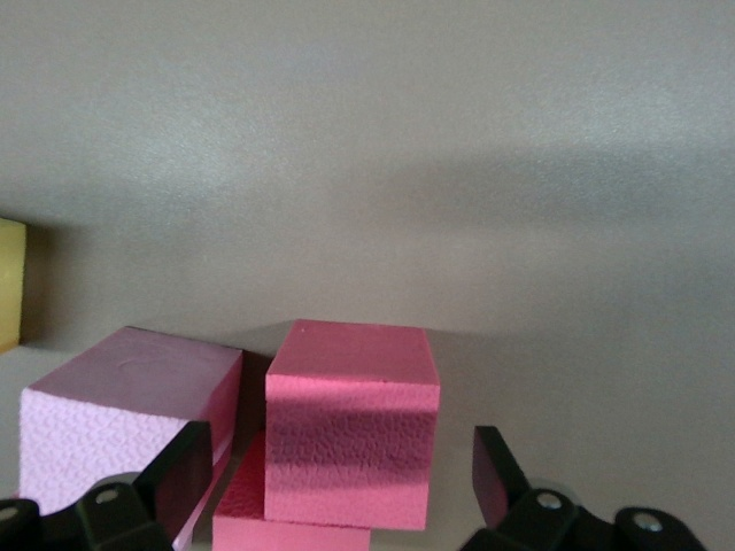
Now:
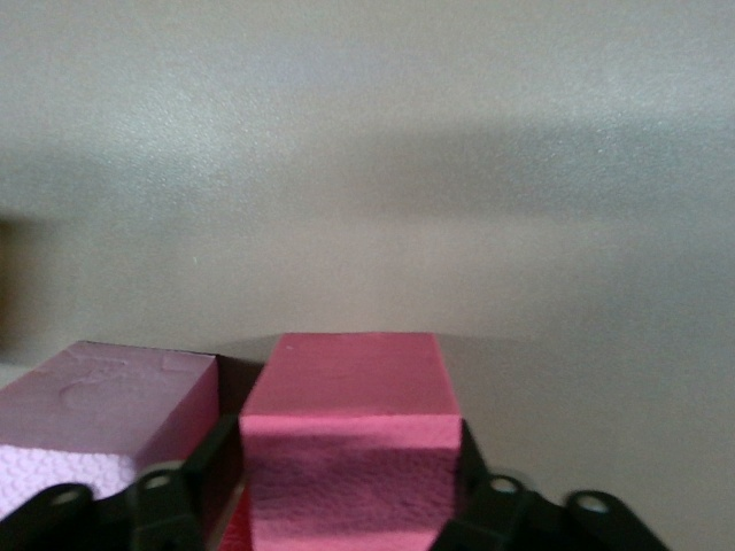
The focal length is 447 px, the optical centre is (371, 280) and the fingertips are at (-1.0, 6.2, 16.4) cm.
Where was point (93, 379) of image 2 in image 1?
[144, 359]
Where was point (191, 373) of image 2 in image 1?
[224, 362]
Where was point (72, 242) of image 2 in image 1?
[103, 244]
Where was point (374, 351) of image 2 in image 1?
[374, 338]
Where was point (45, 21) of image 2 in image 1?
[87, 66]
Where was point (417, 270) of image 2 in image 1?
[415, 274]
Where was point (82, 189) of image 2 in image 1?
[112, 200]
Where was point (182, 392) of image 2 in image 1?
[219, 376]
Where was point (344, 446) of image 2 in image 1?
[346, 404]
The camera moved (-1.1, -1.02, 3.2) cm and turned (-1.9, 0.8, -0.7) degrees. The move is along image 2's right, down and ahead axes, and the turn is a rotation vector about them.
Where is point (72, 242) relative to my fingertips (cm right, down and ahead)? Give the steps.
In image 1: (103, 244)
Lens distortion: small
Corrected for the turn = (103, 244) rotated by (1.9, -0.8, 0.7) degrees = (94, 225)
Shift in x = 94 - 72 = 22 px
Pixels from centre = 94 - 371 = -277 px
Depth = (focal length * move right - pixels from centre * move ahead) / shift = (447 * (-1.1) - (-277) * 3.2) / 22 = (-491.7 - (-886.4)) / 22 = 394.7 / 22 = 17.9 cm
Right of the camera = (x - centre x) * depth / focal length = (72 - 371) * 17.9 / 447 = -12.0 cm
Down from the camera = (y - centre y) * depth / focal length = (242 - 280) * 17.9 / 447 = -1.5 cm
From the fingertips = (right, down, depth) - fingertips = (-12.0, -1.5, 17.9) - (-1.0, 6.2, 16.4) = (-11.0, -7.7, 1.5) cm
Between the fingers? no
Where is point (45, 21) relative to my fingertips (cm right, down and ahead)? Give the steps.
In image 1: (87, 66)
Lens distortion: small
Corrected for the turn = (87, 66) rotated by (1.9, -0.8, 0.7) degrees = (76, 42)
Shift in x = 76 - 45 = 31 px
Pixels from centre = 76 - 371 = -295 px
Depth = (focal length * move right - pixels from centre * move ahead) / shift = (447 * (-1.1) - (-295) * 3.2) / 31 = (-491.7 - (-944)) / 31 = 452.3 / 31 = 14.6 cm
Right of the camera = (x - centre x) * depth / focal length = (45 - 371) * 14.6 / 447 = -10.6 cm
Down from the camera = (y - centre y) * depth / focal length = (21 - 280) * 14.6 / 447 = -8.5 cm
From the fingertips = (right, down, depth) - fingertips = (-10.6, -8.5, 14.6) - (-1.0, 6.2, 16.4) = (-9.6, -14.7, -1.8) cm
Between the fingers? no
